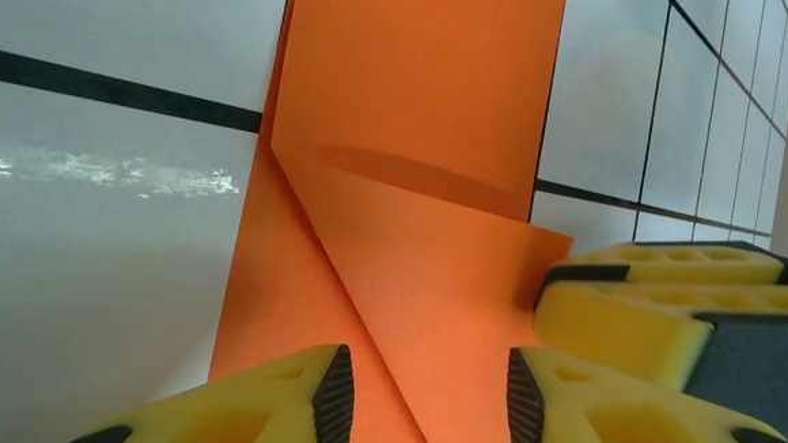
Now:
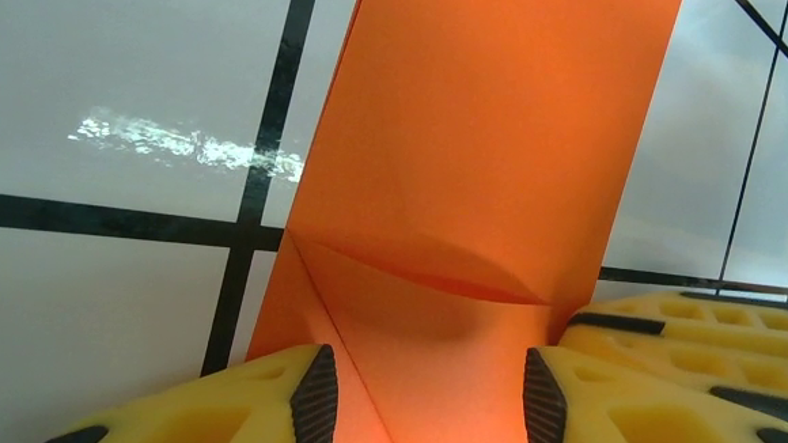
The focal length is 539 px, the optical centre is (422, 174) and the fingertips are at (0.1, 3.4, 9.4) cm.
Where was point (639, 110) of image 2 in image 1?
[549, 49]
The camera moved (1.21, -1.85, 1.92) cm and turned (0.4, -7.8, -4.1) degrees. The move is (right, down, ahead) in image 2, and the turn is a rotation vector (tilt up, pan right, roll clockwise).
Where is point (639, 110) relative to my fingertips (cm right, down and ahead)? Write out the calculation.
In image 1: (549, 49)
Lens distortion: small
Without the rotation = (549, 49) rotated by (-0.4, 7.8, 4.1) degrees = (638, 60)
Shift in y = 60 - 110 = -50 px
Pixels from centre = 60 - 174 = -114 px
Depth = (focal length × move down - pixels from centre × move ahead) / shift = (539 × (-1.85) - (-114) × 1.92) / (-50) = (-997.15 - (-218.88)) / (-50) = -778.27 / (-50) = 15.6 cm
Right of the camera = (x - centre x) × depth / focal length = (639 - 422) × 15.6 / 539 = 6.3 cm
Down from the camera = (y - centre y) × depth / focal length = (110 - 174) × 15.6 / 539 = -1.9 cm
From the fingertips = (right, down, depth) - fingertips = (6.3, -1.9, 15.6) - (0.1, 3.4, 9.4) = (6.2, -5.3, 6.2) cm
Between the fingers? no
